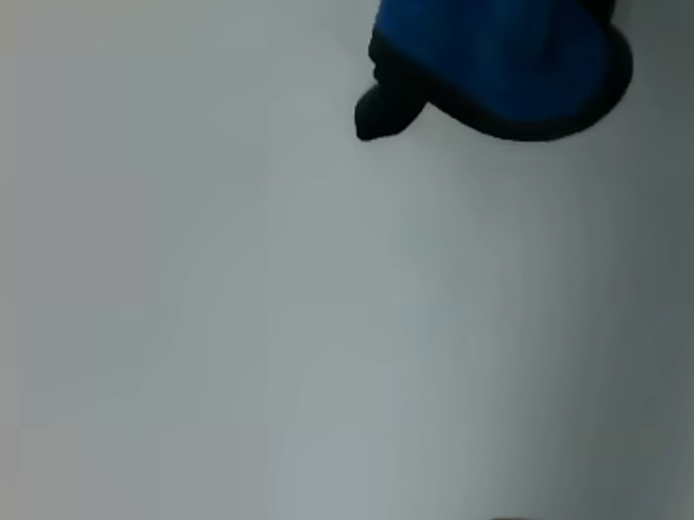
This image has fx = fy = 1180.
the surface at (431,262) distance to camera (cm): 38.2
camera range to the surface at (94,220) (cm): 38.6
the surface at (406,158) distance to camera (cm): 37.2
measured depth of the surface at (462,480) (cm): 40.5
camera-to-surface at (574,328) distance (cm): 38.5
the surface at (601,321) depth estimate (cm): 38.4
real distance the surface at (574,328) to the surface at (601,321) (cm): 0.9
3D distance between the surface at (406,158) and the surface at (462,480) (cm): 11.5
